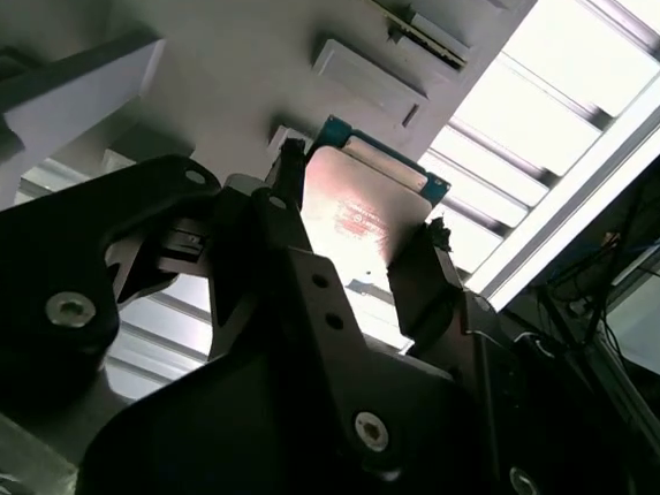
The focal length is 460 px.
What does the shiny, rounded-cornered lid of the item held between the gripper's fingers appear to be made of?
It appears to be metal.
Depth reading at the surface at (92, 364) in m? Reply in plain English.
0.063 m.
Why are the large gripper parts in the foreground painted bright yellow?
They are black, not yellow.
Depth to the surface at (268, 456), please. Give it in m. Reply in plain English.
It's about 0.062 m away.
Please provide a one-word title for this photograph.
Gripping
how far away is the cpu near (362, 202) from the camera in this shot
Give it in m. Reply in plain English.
0.145 m.
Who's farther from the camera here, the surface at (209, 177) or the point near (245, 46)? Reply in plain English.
Farther: the point near (245, 46)
